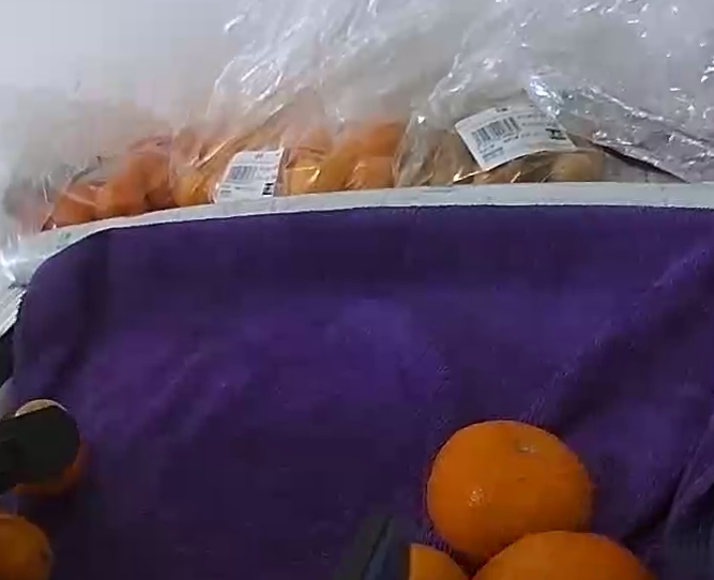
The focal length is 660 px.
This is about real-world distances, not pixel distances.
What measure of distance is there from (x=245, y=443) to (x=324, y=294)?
0.08 m

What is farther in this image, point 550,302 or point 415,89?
point 415,89

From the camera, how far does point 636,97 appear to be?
0.27 m

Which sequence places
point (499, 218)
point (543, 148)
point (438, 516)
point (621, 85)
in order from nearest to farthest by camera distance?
1. point (438, 516)
2. point (499, 218)
3. point (621, 85)
4. point (543, 148)

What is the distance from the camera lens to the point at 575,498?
0.14 metres

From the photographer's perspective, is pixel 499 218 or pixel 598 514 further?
pixel 499 218

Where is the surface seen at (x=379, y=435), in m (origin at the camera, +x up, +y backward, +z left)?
(-0.046, -0.207, -0.006)

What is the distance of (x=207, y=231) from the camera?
12.59 inches

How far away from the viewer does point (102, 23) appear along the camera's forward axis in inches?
19.28

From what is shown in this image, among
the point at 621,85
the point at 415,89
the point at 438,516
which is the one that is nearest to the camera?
the point at 438,516

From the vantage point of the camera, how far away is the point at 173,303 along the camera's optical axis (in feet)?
1.04

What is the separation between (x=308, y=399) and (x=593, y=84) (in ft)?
0.62

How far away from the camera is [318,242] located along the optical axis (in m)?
0.29

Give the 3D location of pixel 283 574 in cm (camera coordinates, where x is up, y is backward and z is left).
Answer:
(-7.8, -17.4, 2.4)

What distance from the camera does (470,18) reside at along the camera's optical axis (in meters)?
0.35

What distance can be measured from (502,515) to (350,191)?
20.8 cm

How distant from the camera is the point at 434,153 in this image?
333 mm

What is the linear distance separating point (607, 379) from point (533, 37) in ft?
0.68

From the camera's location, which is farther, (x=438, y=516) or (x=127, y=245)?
(x=127, y=245)

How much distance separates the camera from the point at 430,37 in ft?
1.22

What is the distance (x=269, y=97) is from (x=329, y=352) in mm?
235

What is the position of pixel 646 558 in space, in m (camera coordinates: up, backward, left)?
(-0.065, -0.137, -0.067)

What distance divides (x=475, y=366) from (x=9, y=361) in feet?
0.75
